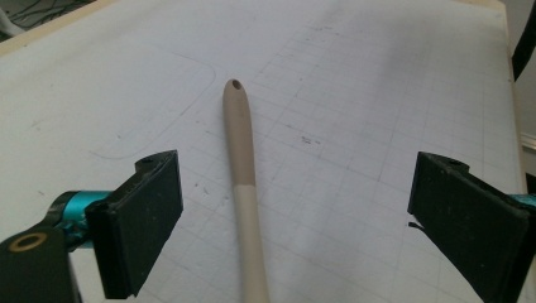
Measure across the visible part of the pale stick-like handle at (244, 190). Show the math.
Actual span: about 1.5 cm
Edge pixels: (234, 192), (255, 190)
Span in the image = sqrt((255 - 234)^2 + (192 - 190)^2) = 21 px
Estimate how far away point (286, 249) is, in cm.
17.3
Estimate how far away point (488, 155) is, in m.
0.23
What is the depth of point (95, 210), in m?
0.06
